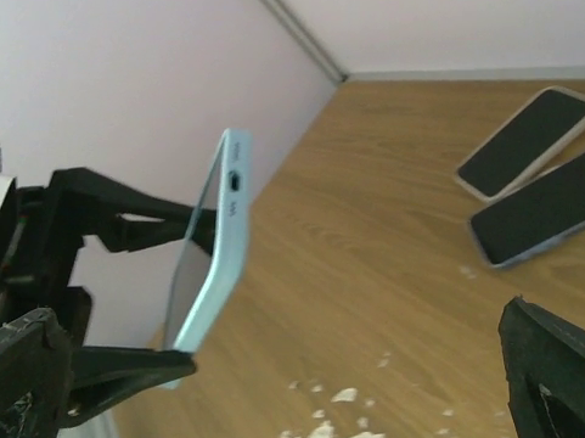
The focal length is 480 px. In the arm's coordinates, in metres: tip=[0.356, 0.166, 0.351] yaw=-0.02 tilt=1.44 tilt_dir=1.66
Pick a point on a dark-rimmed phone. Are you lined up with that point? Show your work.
Dark-rimmed phone: at (556, 206)
Spot straight below the gripper: below the image
Offset right in the image ≈ 0.065 m
Offset up in the image ≈ 0.280 m
Image right, in the arm's axes = (cos(yaw), sin(yaw)) = (cos(-0.02), sin(-0.02)) = (1.000, -0.020)
Image up, in the arm's axes = (-sin(yaw), cos(yaw)) = (0.020, 1.000)
Move = offset right * image right + offset up * image up = 0.065 * (1.000, -0.020) + 0.280 * (0.020, 1.000) = (0.071, 0.279) m
Target = tip + move = (0.356, 0.166) + (0.071, 0.279) = (0.427, 0.445) m
Distance to move = sqrt(0.071^2 + 0.279^2) = 0.288 m
Lined up (within 0.02 m)? 0.288 >= 0.02, so no
